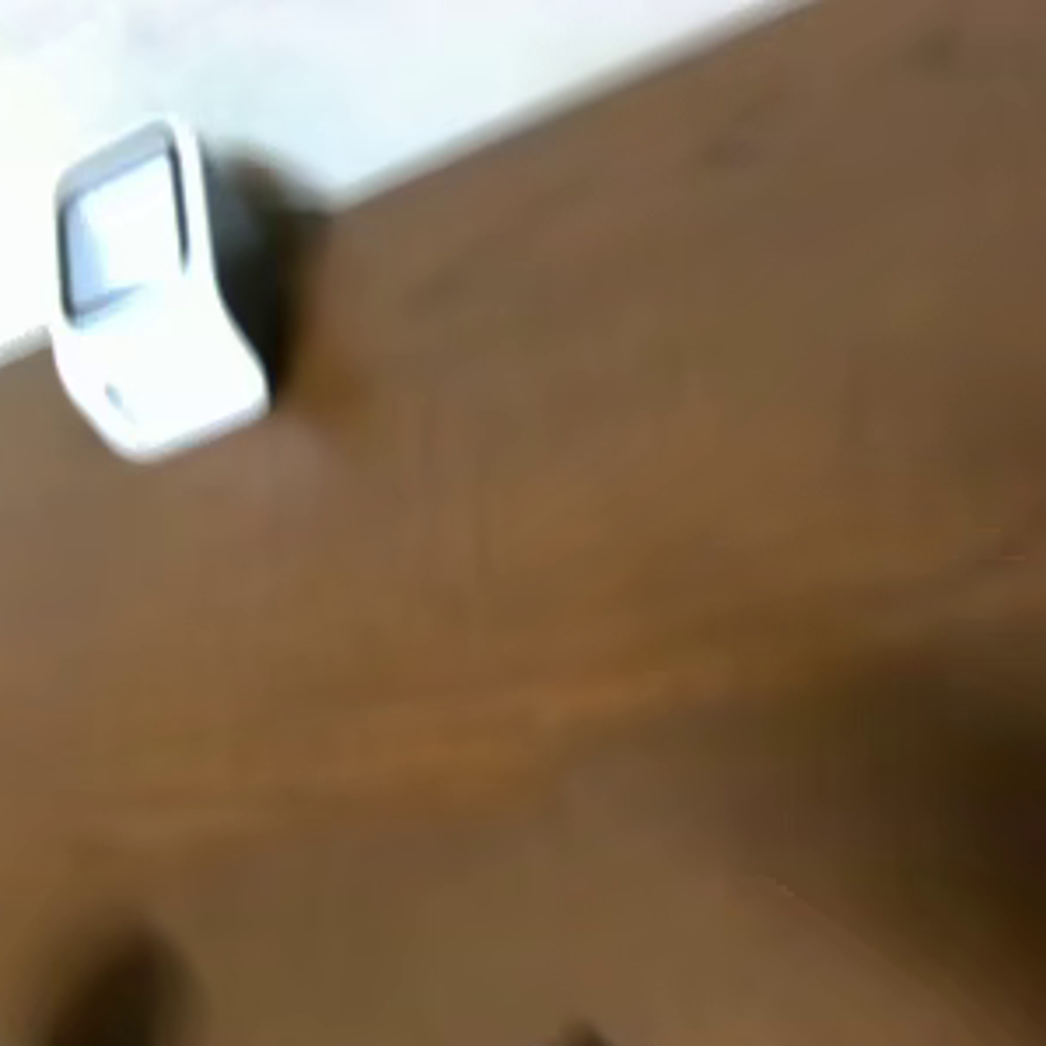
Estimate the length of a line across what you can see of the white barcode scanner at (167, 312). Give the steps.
Physical span ≈ 14.5 cm
Endpoints: (167, 120), (167, 453)
Span in pixels = 453 - 120 = 333 px
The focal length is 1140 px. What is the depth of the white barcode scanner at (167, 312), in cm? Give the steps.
Depth = focal length · physical span / span in pixels = 1140 · 14.5 / 333 = 49.6 cm
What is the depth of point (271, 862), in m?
0.38
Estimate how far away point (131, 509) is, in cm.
51.5
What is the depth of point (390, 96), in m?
0.53
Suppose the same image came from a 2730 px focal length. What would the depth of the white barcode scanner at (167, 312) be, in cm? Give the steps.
Depth = focal length · physical span / span in pixels = 2730 · 14.5 / 333 = 118.9 cm
